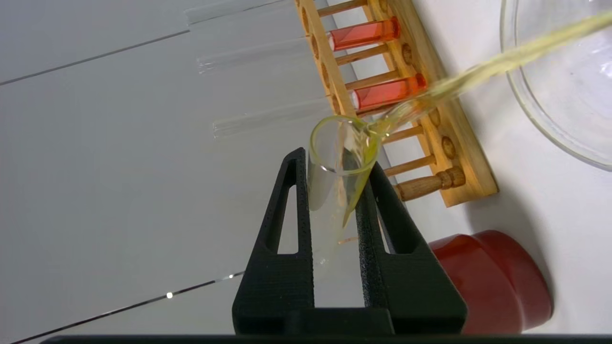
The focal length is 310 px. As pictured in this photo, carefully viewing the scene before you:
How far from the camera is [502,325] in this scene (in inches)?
7.74

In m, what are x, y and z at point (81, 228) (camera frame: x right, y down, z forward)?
(-0.319, 0.085, 0.441)

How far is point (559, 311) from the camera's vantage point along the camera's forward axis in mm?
195

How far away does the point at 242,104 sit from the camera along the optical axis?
47.6 centimetres

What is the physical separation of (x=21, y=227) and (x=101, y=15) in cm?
35.6

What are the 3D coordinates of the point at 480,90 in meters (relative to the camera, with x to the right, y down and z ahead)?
(0.119, -0.053, 0.205)

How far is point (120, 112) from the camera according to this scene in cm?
47.7

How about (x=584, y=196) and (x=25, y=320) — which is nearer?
(x=584, y=196)

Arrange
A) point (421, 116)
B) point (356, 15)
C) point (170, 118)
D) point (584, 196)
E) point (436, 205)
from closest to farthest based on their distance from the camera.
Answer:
point (584, 196) → point (421, 116) → point (436, 205) → point (356, 15) → point (170, 118)

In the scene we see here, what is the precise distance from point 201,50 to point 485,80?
1.423 ft

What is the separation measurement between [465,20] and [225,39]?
0.398 m

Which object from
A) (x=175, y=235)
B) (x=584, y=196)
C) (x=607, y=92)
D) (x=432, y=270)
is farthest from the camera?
(x=175, y=235)

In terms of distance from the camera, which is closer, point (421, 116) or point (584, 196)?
point (584, 196)

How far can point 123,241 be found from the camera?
0.436 meters

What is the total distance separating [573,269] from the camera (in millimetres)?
172

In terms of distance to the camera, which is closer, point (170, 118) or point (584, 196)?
point (584, 196)

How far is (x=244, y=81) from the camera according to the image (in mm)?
484

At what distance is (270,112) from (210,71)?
122 mm

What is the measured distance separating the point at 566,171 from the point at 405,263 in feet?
0.452

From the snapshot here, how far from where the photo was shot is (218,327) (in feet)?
1.339

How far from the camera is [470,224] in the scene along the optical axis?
0.895ft

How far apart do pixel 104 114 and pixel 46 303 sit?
0.910ft

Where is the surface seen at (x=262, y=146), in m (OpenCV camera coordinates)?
(-0.060, -0.034, 0.461)
